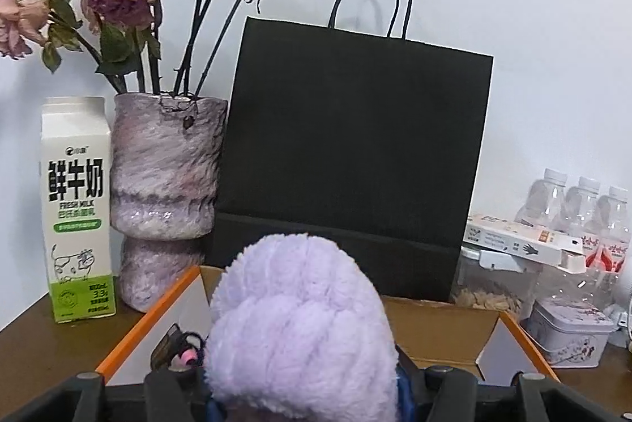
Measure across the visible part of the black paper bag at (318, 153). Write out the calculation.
Physical size ≈ 24.9 cm
Edge pixels: (224, 137), (473, 180)
Apparent size = sqrt((473 - 224)^2 + (180 - 137)^2) = 253 px
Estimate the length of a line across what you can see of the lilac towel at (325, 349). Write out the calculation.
Physical size ≈ 5.0 cm
Edge pixels: (206, 353), (394, 347)
Apparent size = sqrt((394 - 206)^2 + (353 - 347)^2) = 188 px
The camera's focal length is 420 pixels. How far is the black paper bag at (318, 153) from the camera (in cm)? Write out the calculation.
Distance = focal length * physical size / apparent size = 420 * 24.9 / 253 = 41.3 cm
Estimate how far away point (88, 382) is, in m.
0.09
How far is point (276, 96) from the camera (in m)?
0.39
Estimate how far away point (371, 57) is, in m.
0.38
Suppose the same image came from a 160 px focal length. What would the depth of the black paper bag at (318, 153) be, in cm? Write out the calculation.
Distance = focal length * physical size / apparent size = 160 * 24.9 / 253 = 15.7 cm
